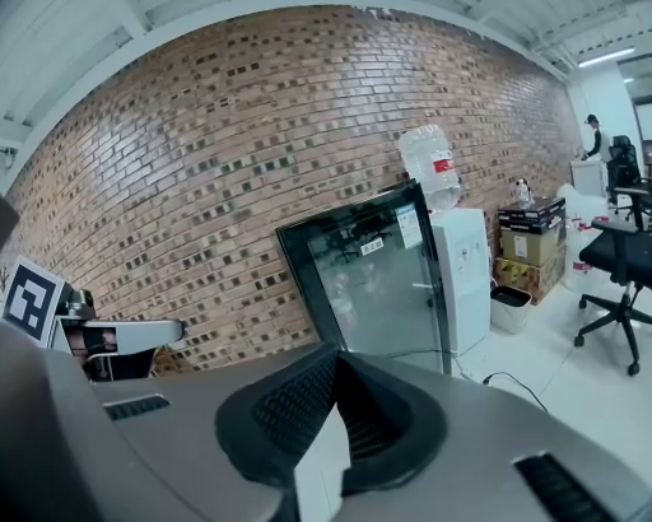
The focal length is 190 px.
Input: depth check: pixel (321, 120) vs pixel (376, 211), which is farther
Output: pixel (321, 120)
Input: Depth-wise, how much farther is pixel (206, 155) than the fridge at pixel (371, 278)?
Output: around 0.359 metres
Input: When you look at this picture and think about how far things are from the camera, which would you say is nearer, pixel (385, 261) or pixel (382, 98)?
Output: pixel (385, 261)
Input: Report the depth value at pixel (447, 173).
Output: around 0.780 metres
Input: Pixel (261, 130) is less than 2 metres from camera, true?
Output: yes
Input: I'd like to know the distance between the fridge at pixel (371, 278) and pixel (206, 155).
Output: around 0.976 metres
